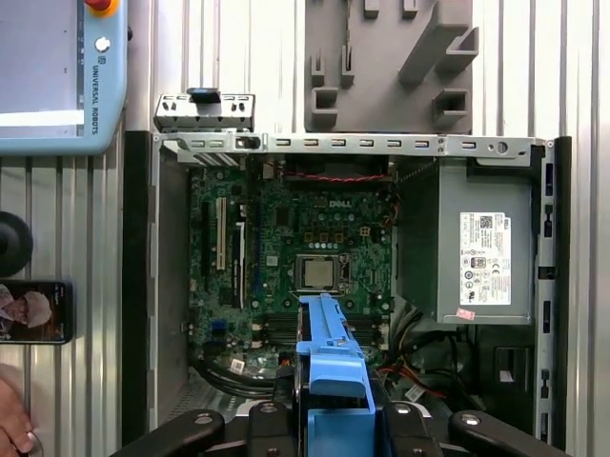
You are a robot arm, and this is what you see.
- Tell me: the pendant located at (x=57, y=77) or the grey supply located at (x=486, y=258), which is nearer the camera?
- the grey supply
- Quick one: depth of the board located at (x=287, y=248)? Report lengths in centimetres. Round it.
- about 45cm
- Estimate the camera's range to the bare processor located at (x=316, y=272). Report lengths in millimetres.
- about 449mm
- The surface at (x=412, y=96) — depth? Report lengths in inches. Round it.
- about 18in
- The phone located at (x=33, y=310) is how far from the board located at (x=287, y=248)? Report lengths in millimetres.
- about 324mm
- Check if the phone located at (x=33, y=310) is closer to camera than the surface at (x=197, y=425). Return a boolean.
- false
